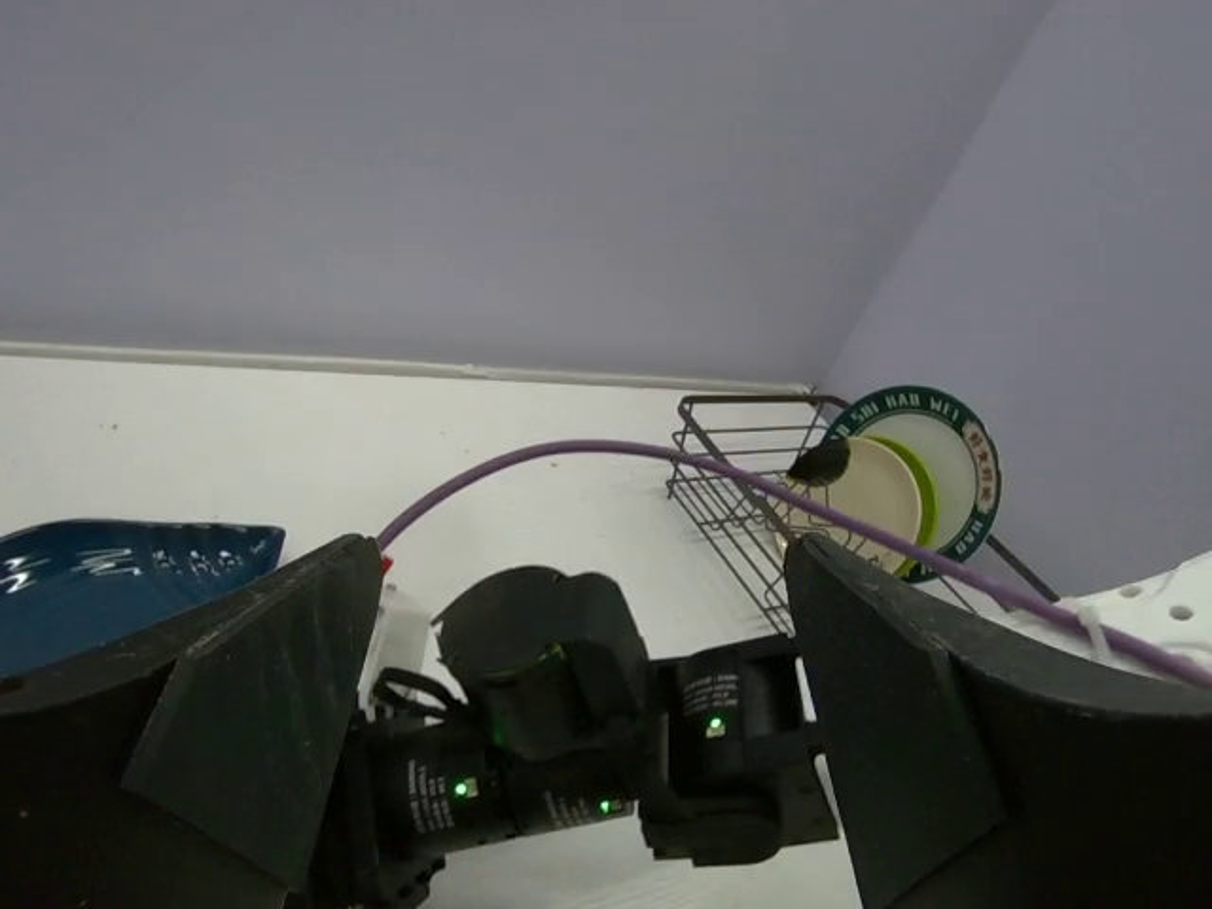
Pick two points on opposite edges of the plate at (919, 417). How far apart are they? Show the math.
Physical size ≈ 17.5 cm
Edge pixels: (872, 394), (993, 522)
Apparent size = √((993 − 872)² + (522 − 394)²) = 176 px
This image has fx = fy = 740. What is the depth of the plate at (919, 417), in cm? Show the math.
Depth = focal length × physical size / apparent size = 740 × 17.5 / 176 = 73.6 cm
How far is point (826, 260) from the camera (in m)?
0.963
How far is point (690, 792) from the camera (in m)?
0.293
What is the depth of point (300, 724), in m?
0.112
